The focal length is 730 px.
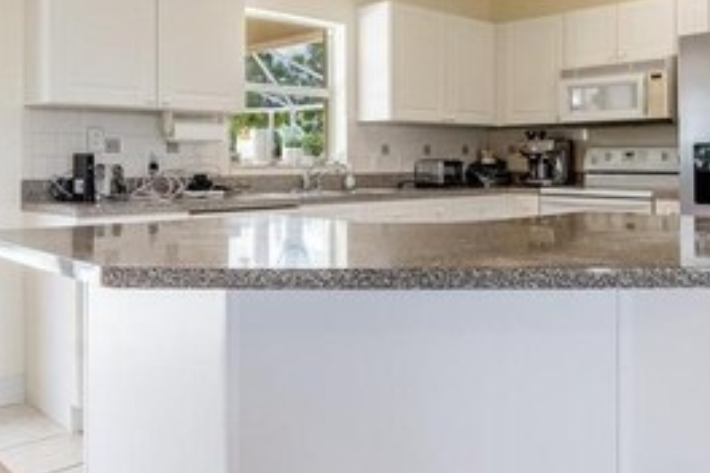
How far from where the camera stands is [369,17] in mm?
4694

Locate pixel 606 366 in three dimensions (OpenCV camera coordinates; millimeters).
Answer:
(517, 259, 1486)

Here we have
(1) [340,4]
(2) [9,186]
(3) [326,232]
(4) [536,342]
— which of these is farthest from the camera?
(1) [340,4]

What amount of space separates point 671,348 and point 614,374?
0.19m

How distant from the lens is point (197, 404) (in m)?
1.63

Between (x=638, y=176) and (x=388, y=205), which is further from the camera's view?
(x=638, y=176)

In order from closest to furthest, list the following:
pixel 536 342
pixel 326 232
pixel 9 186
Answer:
pixel 536 342, pixel 326 232, pixel 9 186

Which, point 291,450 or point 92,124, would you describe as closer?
point 291,450

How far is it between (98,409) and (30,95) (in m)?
1.98

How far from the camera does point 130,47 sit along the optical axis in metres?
3.50

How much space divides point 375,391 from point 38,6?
8.76ft

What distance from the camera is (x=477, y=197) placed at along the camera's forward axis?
4.75 meters

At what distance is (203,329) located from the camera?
62.6 inches

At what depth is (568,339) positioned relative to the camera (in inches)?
58.4

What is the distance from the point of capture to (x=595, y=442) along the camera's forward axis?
4.96ft

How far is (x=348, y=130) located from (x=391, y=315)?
135 inches

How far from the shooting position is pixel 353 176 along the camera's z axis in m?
4.84

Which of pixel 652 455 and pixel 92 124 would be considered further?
pixel 92 124

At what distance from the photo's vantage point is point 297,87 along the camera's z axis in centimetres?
468

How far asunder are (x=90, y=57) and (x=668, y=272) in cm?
291

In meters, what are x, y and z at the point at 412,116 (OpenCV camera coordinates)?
(0.40, -0.81, 4.75)

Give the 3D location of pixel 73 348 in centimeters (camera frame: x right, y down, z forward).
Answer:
(-113, 43, 316)

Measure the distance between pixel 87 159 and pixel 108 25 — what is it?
0.64m
